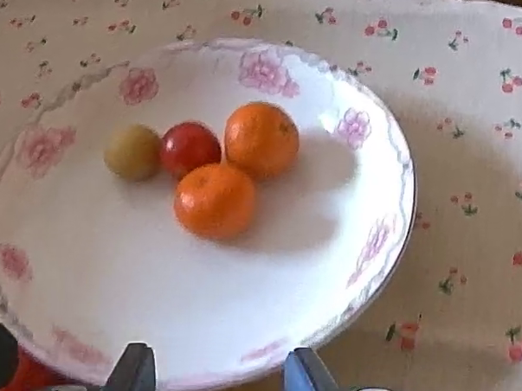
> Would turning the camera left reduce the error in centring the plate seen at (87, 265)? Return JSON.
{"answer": "yes"}
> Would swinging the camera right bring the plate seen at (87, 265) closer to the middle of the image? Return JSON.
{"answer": "no"}
